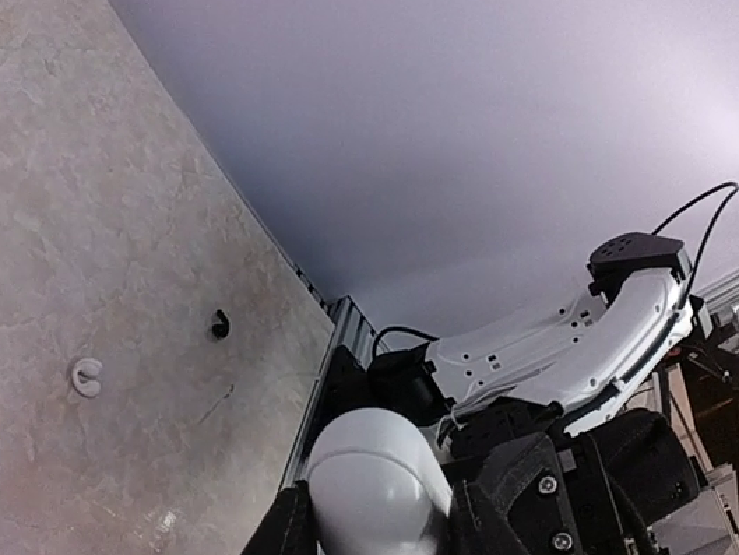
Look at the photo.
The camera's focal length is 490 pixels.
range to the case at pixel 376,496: 84 millimetres
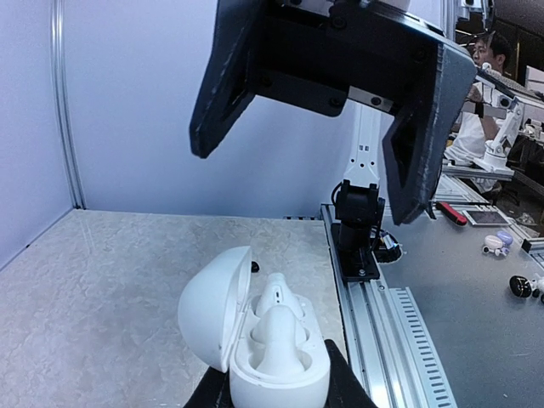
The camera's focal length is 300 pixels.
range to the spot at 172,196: 797 millimetres
